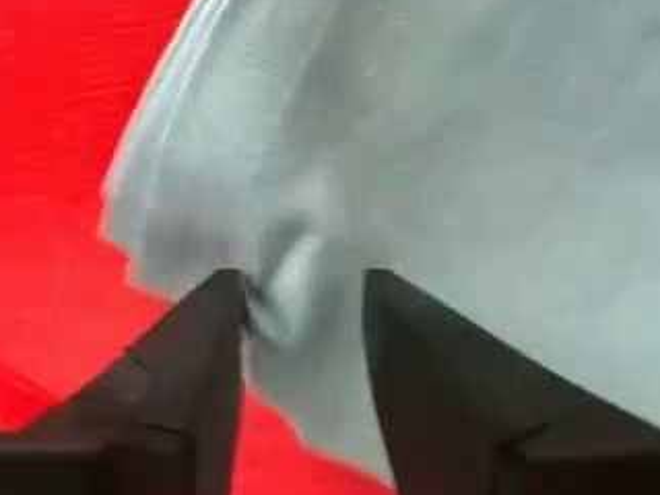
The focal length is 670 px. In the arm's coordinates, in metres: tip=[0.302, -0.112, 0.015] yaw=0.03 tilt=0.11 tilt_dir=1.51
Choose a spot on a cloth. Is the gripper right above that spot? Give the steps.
Cloth: at (304, 298)
Where the gripper would land: (309, 293)
Offset right in the image ≈ -0.001 m
Offset up in the image ≈ -0.001 m
Image right, in the arm's axes = (cos(yaw), sin(yaw)) = (cos(0.03), sin(0.03)) = (1.000, 0.030)
Image up, in the arm's axes = (-sin(yaw), cos(yaw)) = (-0.030, 1.000)
Move = offset right × image right + offset up × image up = -0.001 × (1.000, 0.030) + (-0.001) × (-0.030, 1.000) = (-0.001, -0.001) m
New position = tip + move = (0.302, -0.112) + (-0.001, -0.001) = (0.301, -0.113) m
Distance to move = √((-0.001)² + (-0.001)²) = 0.001 m
Lined up (within 0.02 m)? 0.001 < 0.02, so yes
